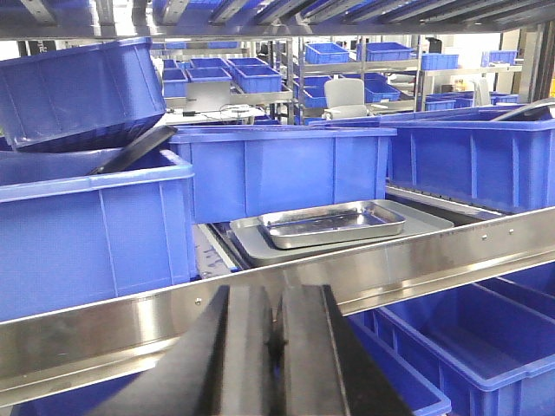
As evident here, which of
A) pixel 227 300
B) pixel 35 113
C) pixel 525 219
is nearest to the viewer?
pixel 227 300

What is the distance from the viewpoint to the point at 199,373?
0.079 m

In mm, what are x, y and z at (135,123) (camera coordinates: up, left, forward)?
(159, 314, 1033)

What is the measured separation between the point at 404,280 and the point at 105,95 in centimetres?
76.7

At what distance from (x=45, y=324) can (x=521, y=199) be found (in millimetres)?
812

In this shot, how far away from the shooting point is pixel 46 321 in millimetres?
479

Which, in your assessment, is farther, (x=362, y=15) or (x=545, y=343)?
(x=362, y=15)

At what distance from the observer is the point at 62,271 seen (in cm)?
53.2

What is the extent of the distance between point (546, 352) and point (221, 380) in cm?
117.6

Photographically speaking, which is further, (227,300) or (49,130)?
(49,130)

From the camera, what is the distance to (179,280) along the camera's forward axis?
0.586 m

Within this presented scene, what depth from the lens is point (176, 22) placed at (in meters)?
1.286

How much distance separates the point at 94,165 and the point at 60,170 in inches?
2.79

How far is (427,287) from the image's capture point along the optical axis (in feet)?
2.147

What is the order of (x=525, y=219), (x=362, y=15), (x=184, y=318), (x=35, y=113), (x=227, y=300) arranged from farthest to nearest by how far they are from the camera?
(x=362, y=15), (x=35, y=113), (x=525, y=219), (x=184, y=318), (x=227, y=300)

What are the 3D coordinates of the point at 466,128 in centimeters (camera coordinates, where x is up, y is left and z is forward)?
(12.8, -41.7, 90.5)

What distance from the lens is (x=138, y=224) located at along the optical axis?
0.549m

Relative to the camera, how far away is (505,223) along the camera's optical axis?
0.704m

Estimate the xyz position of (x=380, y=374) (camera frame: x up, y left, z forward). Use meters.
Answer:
(-0.034, -0.021, 0.079)

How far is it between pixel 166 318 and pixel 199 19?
3.430 ft

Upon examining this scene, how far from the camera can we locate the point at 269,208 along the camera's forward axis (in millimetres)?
903

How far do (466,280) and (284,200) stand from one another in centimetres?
37.8

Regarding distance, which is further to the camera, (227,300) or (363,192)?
(363,192)
